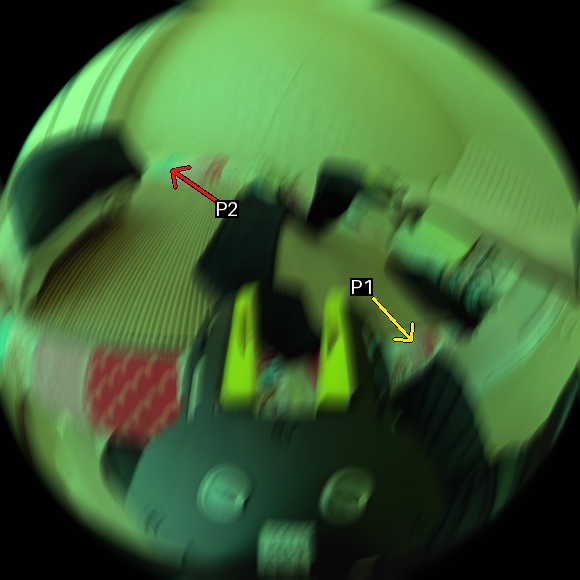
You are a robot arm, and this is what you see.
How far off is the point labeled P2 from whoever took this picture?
80.8 centimeters
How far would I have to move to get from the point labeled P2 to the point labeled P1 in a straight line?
160.3 centimeters
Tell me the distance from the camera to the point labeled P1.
43.5 centimeters
